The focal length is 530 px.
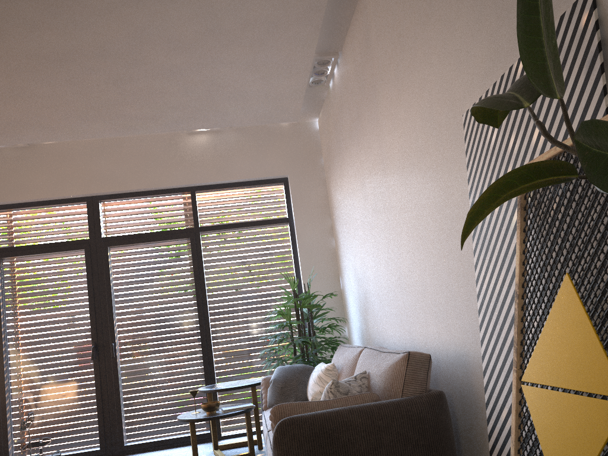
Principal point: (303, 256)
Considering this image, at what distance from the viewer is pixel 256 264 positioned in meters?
6.22

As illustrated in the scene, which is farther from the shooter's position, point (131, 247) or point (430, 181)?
point (131, 247)

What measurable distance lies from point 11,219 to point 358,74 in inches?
168

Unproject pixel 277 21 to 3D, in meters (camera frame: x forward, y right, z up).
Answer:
(3.99, -0.20, 1.79)

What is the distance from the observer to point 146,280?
19.9 ft

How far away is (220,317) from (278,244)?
110 centimetres

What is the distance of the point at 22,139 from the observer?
5500 millimetres

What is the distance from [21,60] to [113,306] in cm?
281

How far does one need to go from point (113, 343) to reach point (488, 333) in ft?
15.2

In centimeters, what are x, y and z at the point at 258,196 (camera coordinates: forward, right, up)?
(634, -55, 73)

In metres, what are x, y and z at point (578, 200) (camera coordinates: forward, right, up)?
(1.60, 0.84, 0.17)

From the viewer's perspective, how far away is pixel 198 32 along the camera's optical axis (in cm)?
400

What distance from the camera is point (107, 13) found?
3.63 metres

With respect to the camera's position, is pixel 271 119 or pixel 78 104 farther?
pixel 271 119

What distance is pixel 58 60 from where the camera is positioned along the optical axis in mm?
4131

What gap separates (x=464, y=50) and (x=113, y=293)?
4788 millimetres

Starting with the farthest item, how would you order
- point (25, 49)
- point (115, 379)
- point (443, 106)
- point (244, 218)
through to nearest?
point (244, 218)
point (115, 379)
point (25, 49)
point (443, 106)

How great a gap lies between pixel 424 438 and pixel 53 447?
467cm

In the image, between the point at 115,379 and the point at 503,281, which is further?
the point at 115,379

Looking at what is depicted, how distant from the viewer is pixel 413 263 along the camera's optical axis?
350 cm

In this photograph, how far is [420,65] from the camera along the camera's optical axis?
118 inches

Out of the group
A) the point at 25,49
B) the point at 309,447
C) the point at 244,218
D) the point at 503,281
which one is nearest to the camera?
the point at 503,281

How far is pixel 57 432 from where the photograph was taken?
18.8 feet
